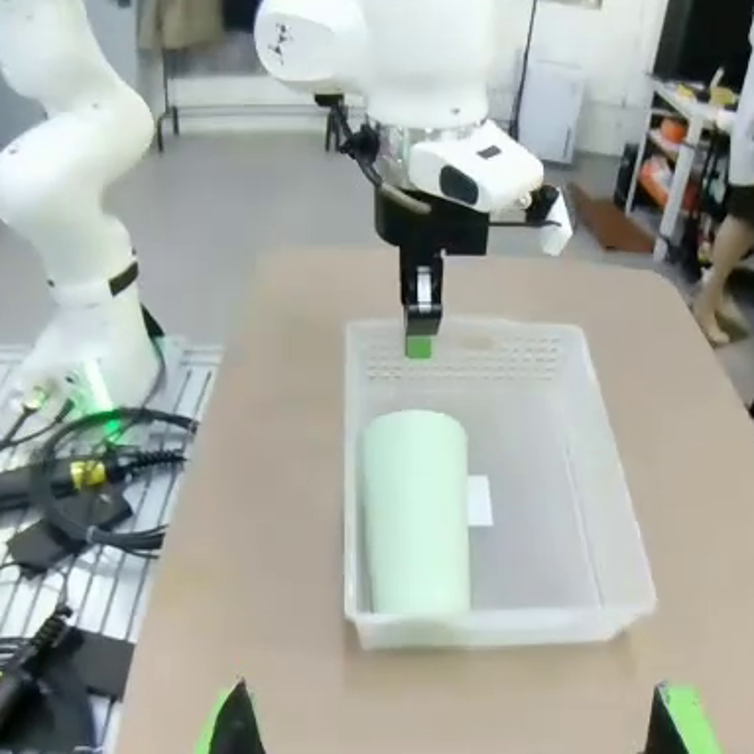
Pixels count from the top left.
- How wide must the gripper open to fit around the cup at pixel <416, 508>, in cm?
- 7.2 centimetres
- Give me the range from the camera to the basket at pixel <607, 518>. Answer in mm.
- 559 millimetres
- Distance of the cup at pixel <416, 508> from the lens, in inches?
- 19.2 inches
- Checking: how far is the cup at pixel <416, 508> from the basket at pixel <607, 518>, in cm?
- 16.2 centimetres
